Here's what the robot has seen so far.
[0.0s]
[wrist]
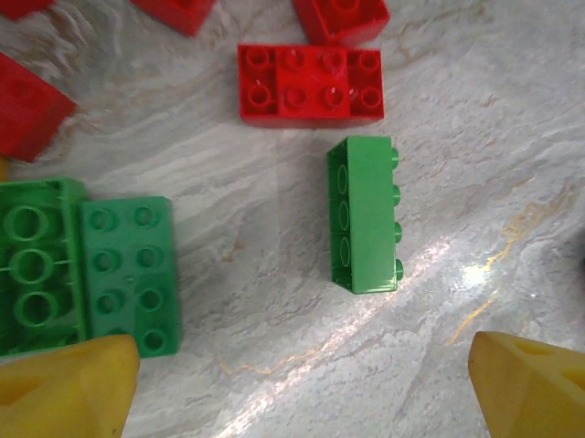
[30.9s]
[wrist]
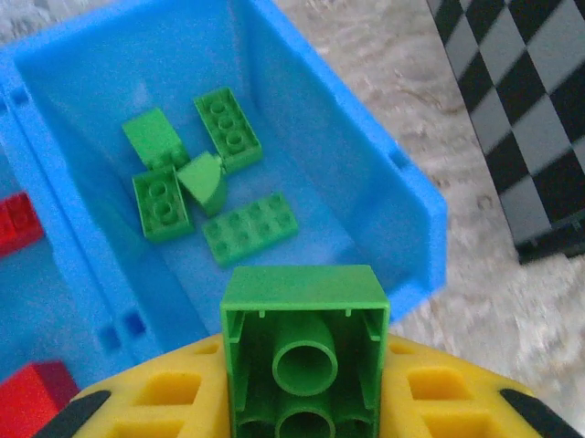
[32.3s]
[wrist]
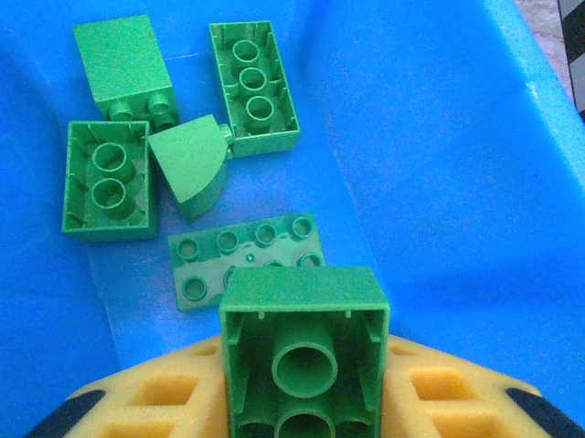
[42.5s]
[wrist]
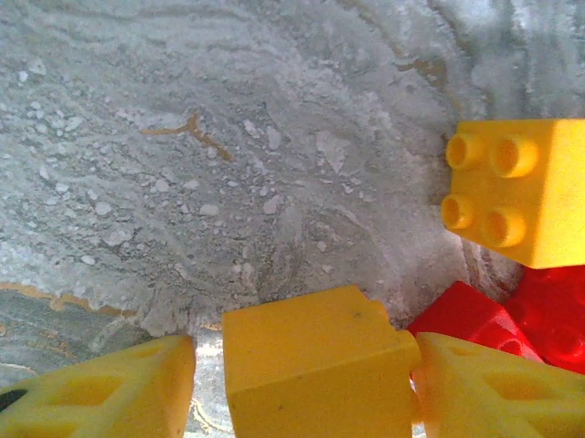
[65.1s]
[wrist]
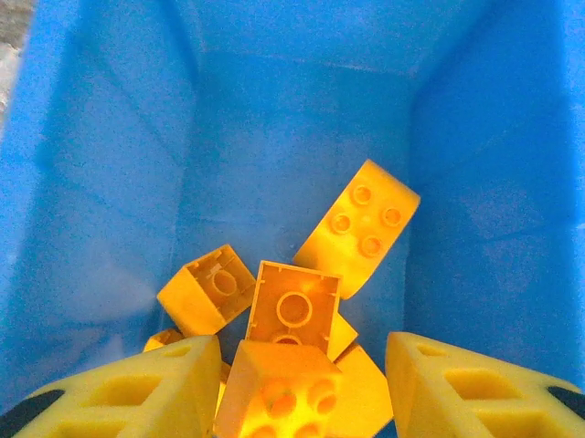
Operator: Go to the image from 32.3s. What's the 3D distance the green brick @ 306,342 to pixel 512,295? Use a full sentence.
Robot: The distance of the green brick @ 306,342 from pixel 512,295 is about 8 centimeters.
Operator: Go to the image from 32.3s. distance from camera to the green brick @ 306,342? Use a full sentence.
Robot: From the lens, the green brick @ 306,342 is about 7 centimeters away.
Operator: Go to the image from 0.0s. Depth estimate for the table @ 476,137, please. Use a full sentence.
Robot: The estimated depth of the table @ 476,137 from the camera is 19 centimeters.
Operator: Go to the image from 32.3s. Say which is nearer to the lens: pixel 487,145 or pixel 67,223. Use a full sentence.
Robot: Comparing pixel 487,145 and pixel 67,223, the smaller distance from the camera belongs to pixel 487,145.
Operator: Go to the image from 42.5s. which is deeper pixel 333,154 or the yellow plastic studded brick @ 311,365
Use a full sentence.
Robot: Of the two, pixel 333,154 and the yellow plastic studded brick @ 311,365, the farther is pixel 333,154.
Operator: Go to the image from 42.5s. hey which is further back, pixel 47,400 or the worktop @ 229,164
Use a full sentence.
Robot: For pixel 47,400 versus the worktop @ 229,164, the deeper object is the worktop @ 229,164.
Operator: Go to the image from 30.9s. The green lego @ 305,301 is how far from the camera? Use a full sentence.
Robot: In camera coordinates, the green lego @ 305,301 has a depth of 7 centimeters.
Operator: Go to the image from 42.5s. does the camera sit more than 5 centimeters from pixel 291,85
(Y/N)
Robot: Y
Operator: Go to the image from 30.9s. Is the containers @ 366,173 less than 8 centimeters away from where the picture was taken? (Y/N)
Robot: N
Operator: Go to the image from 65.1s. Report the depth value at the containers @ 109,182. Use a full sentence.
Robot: Looking through the camera, the containers @ 109,182 is about 12 centimeters away.
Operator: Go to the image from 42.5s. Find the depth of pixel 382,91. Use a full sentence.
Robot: Measured from the camera, pixel 382,91 is 9 centimeters away.
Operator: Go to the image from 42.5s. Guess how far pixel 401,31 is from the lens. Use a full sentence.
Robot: Seen from the camera, pixel 401,31 lies at a depth of 9 centimeters.
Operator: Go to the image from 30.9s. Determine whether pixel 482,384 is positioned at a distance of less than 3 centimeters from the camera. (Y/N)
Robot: N
